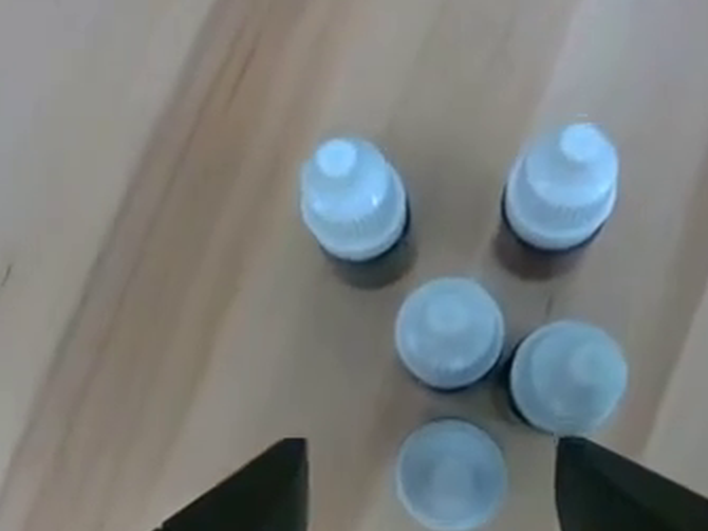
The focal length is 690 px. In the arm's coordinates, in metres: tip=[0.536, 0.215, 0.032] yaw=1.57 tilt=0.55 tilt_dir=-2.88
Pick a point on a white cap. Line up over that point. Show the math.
White cap: at (453, 464)
Spot straight below the gripper: (445, 477)
Gap right in the image ≈ 0.001 m
Gap up in the image ≈ 0.002 m
Image right, in the arm's axes = (cos(yaw), sin(yaw)) = (cos(1.57), sin(1.57)) = (0.001, 1.000)
Image up, in the arm's axes = (-sin(yaw), cos(yaw)) = (-1.000, 0.001)
Move = gap right × image right + gap up × image up = 0.001 × (0.001, 1.000) + 0.002 × (-1.000, 0.001) = (-0.002, 0.001) m
Target = tip + move = (0.536, 0.215) + (-0.002, 0.001) = (0.534, 0.216) m
Distance to move = √((-0.002)² + 0.001²) = 0.002 m
Lined up already (within 0.02 m)? 0.002 < 0.02, so yes
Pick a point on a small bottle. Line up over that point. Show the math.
Small bottle: at (354, 199)
Spot straight below the gripper: (445, 477)
Gap right in the image ≈ -0.013 m
Gap up in the image ≈ 0.042 m
Image right, in the arm's axes = (cos(yaw), sin(yaw)) = (cos(1.57), sin(1.57)) = (0.001, 1.000)
Image up, in the arm's axes = (-sin(yaw), cos(yaw)) = (-1.000, 0.001)
Move = gap right × image right + gap up × image up = -0.013 × (0.001, 1.000) + 0.042 × (-1.000, 0.001) = (-0.042, -0.013) m
Target = tip + move = (0.536, 0.215) + (-0.042, -0.013) = (0.494, 0.202) m
Distance to move = √((-0.042)² + (-0.013)²) = 0.044 m
Lined up already (within 0.02 m)? 0.044 ≥ 0.02, so no
